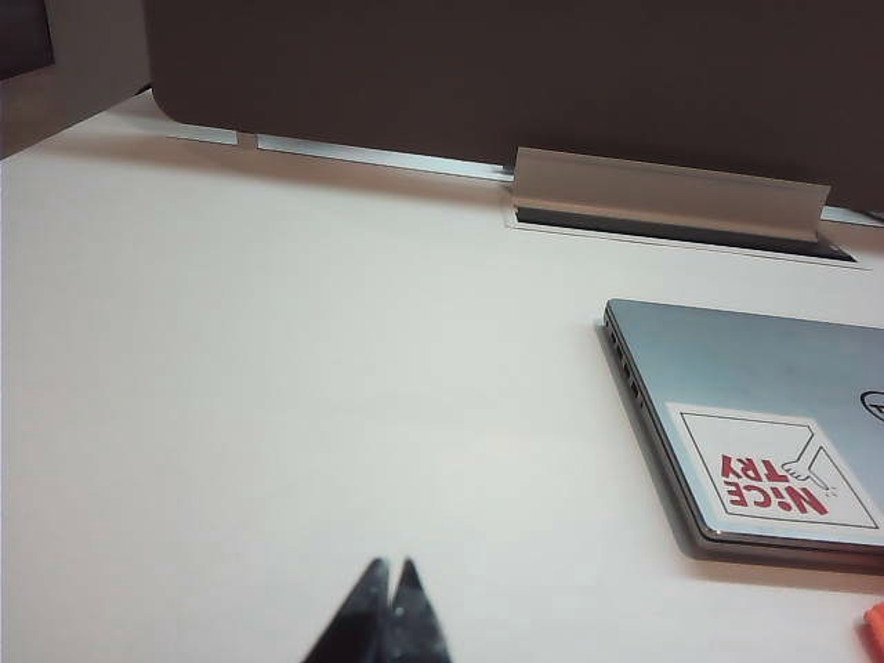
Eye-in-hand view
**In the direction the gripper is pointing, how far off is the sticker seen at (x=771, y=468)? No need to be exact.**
20cm

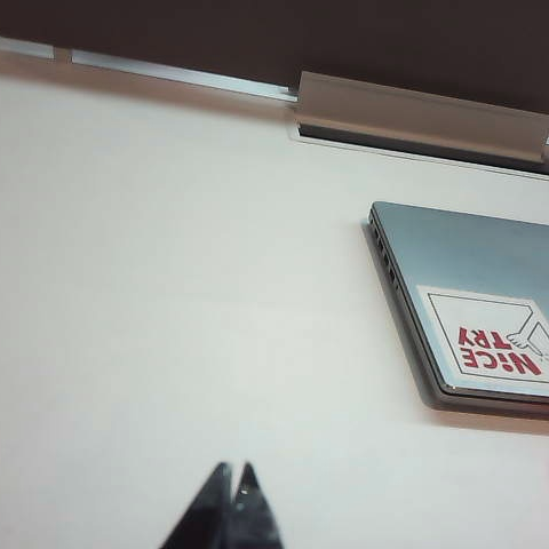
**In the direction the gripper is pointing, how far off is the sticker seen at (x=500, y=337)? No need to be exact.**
22cm

